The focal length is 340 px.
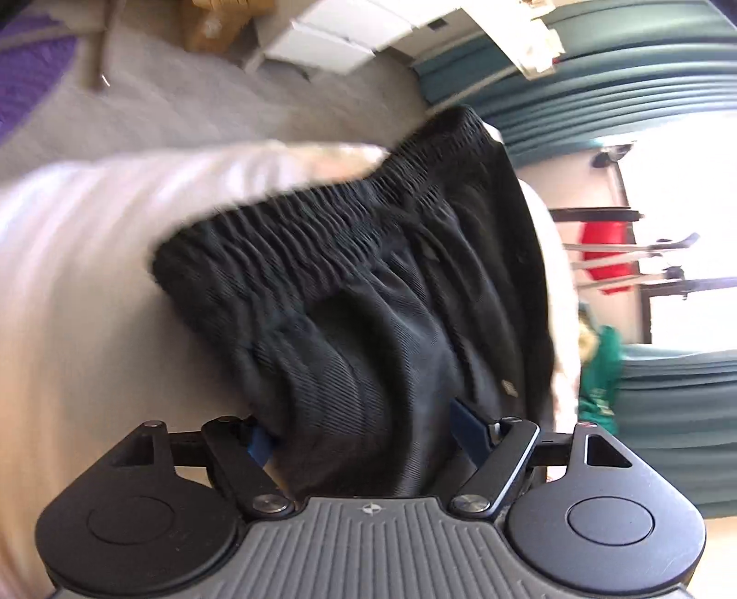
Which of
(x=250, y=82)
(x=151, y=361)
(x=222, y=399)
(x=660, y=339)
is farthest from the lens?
(x=660, y=339)

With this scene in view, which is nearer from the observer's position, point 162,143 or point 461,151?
point 461,151

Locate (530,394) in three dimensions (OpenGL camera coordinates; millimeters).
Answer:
(183, -86, -362)

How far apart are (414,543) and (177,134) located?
980mm

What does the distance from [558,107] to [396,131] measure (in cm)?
86.7

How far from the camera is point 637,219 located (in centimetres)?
78.2

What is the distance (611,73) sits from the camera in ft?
3.435

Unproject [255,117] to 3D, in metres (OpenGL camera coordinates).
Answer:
(-0.361, 0.622, -0.873)

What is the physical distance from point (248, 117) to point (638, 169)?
194.4 centimetres

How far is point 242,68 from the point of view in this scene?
828mm

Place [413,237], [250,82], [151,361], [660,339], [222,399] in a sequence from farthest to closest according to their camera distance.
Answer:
[660,339] → [250,82] → [413,237] → [222,399] → [151,361]

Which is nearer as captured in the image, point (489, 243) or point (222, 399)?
point (222, 399)

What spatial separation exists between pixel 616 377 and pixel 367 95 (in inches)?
75.06

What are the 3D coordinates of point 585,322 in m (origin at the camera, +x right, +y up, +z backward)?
(1.053, -0.011, -1.466)

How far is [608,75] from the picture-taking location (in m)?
1.065

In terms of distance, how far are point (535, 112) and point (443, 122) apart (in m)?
1.606

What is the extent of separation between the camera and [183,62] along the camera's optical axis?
67.5 centimetres

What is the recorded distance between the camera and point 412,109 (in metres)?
1.538

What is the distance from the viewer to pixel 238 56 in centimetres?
81.3

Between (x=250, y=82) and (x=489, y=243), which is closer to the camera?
(x=489, y=243)

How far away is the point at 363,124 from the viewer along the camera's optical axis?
1.245 meters

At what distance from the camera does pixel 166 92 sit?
2.136ft

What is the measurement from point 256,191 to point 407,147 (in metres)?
0.141
